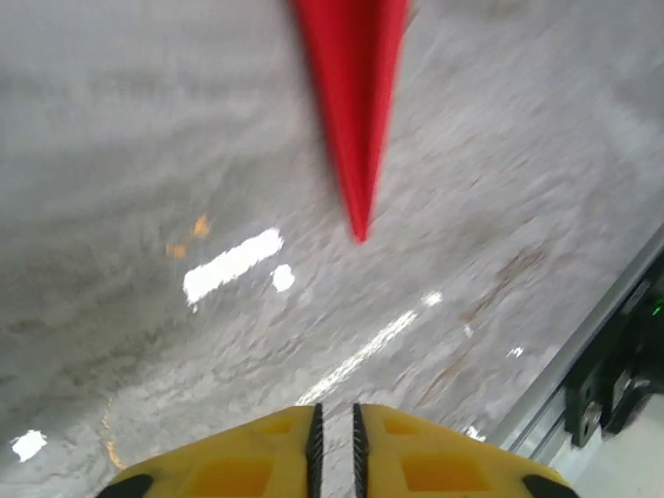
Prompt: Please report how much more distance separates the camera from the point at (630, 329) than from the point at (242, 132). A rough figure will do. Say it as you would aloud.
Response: Twenty-two centimetres

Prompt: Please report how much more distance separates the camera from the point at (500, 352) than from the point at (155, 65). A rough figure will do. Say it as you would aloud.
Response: Thirteen centimetres

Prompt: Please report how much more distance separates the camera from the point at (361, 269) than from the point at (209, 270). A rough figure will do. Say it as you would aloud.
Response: Three centimetres

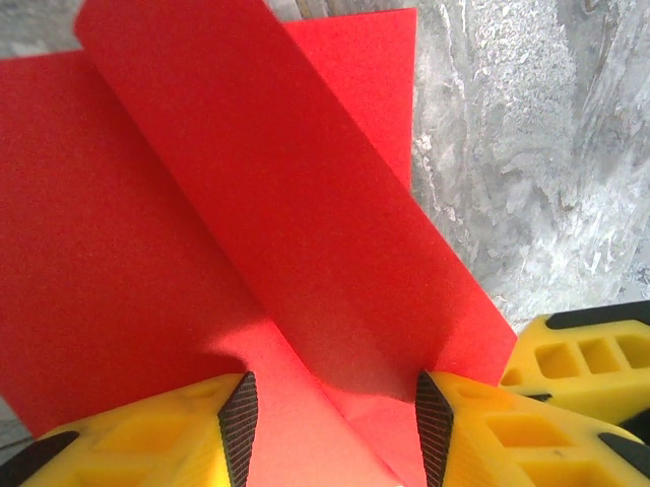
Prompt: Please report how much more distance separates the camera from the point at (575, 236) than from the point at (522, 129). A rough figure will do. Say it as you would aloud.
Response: Eleven centimetres

